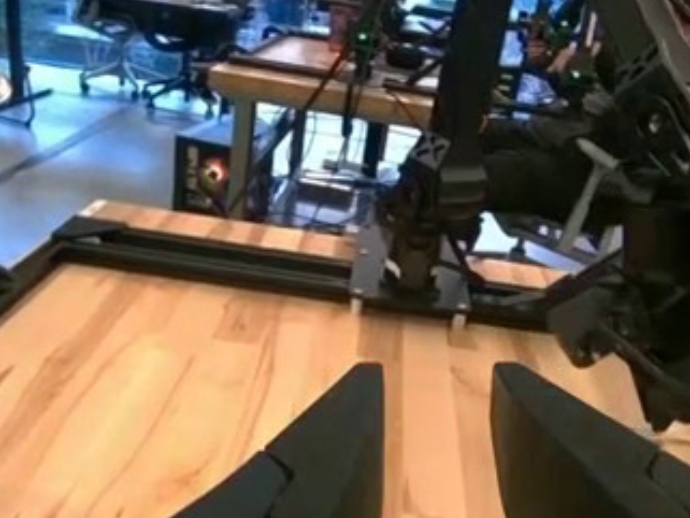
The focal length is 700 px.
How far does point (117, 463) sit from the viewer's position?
46.1 centimetres

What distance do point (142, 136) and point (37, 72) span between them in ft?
2.742

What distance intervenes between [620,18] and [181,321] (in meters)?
0.438

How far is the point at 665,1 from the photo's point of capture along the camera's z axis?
18.90 inches

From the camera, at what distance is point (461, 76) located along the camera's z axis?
24.20 inches

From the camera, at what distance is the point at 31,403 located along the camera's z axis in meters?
0.506

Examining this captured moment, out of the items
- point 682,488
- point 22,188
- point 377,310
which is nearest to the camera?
point 682,488

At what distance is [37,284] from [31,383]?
0.163 m

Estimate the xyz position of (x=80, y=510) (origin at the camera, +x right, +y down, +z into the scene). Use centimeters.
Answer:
(-15.8, 15.1, 42.0)

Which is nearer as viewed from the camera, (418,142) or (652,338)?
(652,338)

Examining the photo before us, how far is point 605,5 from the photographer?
0.489m

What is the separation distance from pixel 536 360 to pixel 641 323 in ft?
0.628

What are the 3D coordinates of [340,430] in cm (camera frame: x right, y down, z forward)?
(0.0, 2.0, 8.0)

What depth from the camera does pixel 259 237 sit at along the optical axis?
816mm

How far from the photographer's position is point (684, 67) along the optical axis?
0.449 metres

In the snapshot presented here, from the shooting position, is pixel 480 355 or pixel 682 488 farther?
pixel 480 355

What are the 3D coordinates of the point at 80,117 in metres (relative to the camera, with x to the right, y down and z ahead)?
(-1.530, -0.821, 4.135)

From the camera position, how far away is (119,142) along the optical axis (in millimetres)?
3813

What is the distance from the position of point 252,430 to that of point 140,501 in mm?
100

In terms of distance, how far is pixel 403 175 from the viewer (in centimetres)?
68.1

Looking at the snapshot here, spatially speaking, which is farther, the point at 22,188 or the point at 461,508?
the point at 22,188

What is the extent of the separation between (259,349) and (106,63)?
12.874 ft

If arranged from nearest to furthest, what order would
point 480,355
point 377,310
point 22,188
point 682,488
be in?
point 682,488 → point 480,355 → point 377,310 → point 22,188
